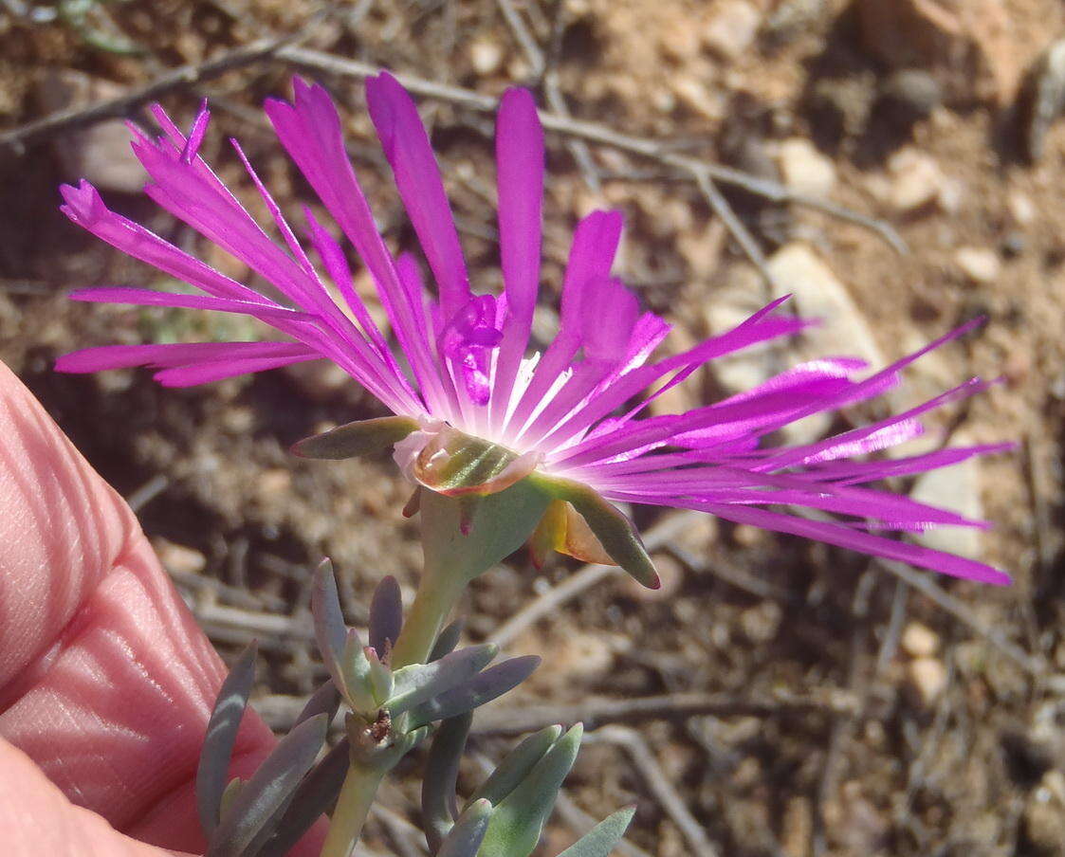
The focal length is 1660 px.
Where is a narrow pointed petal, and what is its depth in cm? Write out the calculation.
Position in the image: (517, 233)
Edges: (498, 425), (523, 89)
Size in the image = √((523 - 498)² + (425 - 89)²) = 337 px
Real size ≈ 1.6 cm
Distance from the camera = focal length × real size / size in the image = 1660 × 1.6 / 337 = 7.9 cm
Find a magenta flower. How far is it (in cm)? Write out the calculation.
Position in the image: (486, 348)
Edges: (64, 189), (1003, 578)
Size in the image = √((1003 - 64)² + (578 - 189)²) = 1016 px
Real size ≈ 5.0 cm
Distance from the camera = focal length × real size / size in the image = 1660 × 5.0 / 1016 = 8.2 cm
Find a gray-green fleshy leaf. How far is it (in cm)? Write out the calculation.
Position in the image: (222, 738)
Edges: (205, 833), (249, 644)
Size in the image = √((249 - 205)² + (833 - 644)²) = 194 px
Real size ≈ 1.0 cm
Distance from the camera = focal length × real size / size in the image = 1660 × 1.0 / 194 = 8.6 cm
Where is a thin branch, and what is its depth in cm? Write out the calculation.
Position in the image: (598, 136)
Edges: (279, 51), (901, 239)
Size in the image = √((901 - 279)² + (239 - 51)²) = 650 px
Real size ≈ 5.9 cm
Distance from the camera = focal length × real size / size in the image = 1660 × 5.9 / 650 = 15.1 cm
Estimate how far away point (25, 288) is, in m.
0.143
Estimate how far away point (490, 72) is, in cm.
17.3
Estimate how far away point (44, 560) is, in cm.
10.7
